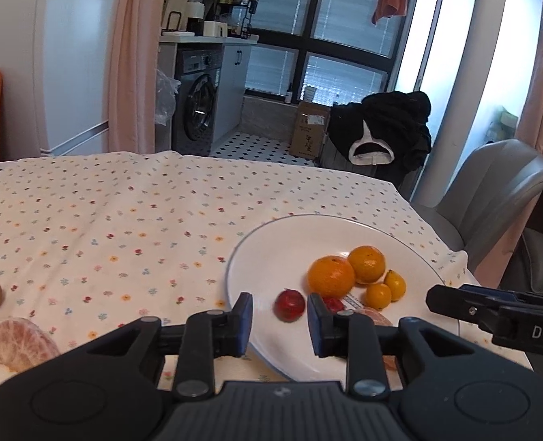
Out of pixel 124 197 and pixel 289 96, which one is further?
pixel 289 96

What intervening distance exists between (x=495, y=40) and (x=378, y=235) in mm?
1127

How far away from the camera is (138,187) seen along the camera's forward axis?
0.365 m

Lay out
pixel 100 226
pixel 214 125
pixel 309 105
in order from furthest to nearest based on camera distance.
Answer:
pixel 309 105
pixel 214 125
pixel 100 226

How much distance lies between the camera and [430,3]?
1.457 metres

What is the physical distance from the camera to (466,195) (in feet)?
3.307

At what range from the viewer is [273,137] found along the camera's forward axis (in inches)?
106.87

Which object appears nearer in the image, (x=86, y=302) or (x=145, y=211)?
(x=86, y=302)

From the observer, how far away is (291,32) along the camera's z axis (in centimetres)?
230.8

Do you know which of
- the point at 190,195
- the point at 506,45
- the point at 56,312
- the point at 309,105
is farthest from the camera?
the point at 309,105

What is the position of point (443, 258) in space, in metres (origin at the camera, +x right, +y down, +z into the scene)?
(0.223, 0.049, 0.345)

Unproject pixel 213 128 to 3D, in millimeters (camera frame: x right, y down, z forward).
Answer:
(-421, -659, 2078)

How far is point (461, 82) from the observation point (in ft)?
3.098

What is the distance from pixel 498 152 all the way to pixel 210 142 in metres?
1.783

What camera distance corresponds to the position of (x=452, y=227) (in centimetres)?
104.4

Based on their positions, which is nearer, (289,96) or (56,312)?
(56,312)

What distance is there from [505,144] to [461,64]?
0.372m

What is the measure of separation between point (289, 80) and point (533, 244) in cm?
232.6

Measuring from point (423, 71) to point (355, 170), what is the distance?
3.160 ft

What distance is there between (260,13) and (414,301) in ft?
9.198

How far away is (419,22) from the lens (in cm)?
168.1

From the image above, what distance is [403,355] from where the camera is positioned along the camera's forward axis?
80mm

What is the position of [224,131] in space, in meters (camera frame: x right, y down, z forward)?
(-0.392, -0.735, 2.394)
